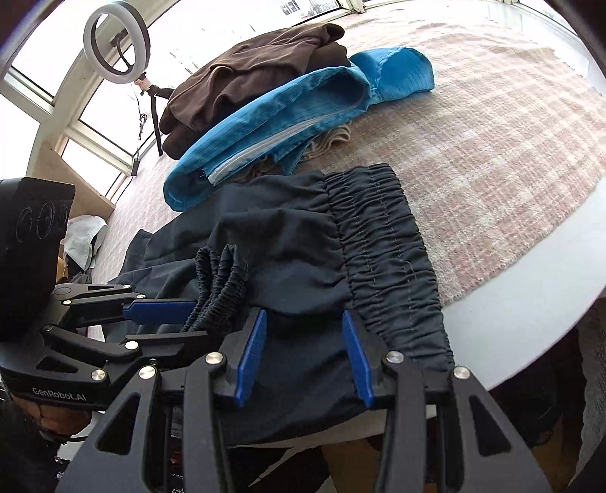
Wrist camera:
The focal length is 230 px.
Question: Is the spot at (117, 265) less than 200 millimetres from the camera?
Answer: nope

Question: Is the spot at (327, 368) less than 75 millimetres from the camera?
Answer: nope

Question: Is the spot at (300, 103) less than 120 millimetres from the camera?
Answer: nope

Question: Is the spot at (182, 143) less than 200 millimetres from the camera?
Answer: nope

